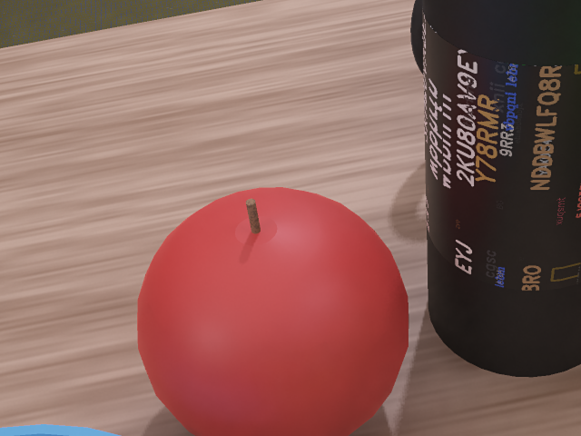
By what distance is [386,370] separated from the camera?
0.800 ft

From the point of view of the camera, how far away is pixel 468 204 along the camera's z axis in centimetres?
24.7

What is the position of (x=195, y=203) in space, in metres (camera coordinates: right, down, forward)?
(-0.038, -0.006, 0.363)

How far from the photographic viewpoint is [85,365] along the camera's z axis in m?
0.31

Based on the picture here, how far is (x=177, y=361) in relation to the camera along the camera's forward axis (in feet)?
0.77

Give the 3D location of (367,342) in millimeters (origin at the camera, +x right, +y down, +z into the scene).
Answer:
(20, 32, 235)

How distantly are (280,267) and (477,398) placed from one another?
8.8 cm

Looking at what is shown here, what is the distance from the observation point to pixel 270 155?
380 millimetres

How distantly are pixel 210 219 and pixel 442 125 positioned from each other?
6.7 cm

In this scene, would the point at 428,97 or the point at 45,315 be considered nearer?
the point at 428,97

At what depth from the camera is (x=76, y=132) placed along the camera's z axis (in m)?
0.41

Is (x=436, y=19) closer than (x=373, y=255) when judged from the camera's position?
Yes

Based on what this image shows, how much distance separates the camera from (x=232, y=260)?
23.6cm

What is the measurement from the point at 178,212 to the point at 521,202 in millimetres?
162

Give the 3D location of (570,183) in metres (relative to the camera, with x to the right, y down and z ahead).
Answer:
(0.071, -0.009, 0.231)

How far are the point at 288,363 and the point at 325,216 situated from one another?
0.04m

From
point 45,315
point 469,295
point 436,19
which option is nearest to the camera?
point 436,19

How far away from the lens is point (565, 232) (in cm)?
24.2

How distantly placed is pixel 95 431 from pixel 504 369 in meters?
0.12

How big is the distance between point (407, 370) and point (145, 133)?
6.76 inches

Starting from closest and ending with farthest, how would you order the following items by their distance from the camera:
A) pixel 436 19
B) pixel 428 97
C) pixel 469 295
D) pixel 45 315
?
1. pixel 436 19
2. pixel 428 97
3. pixel 469 295
4. pixel 45 315

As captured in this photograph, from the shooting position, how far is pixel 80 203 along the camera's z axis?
0.37m
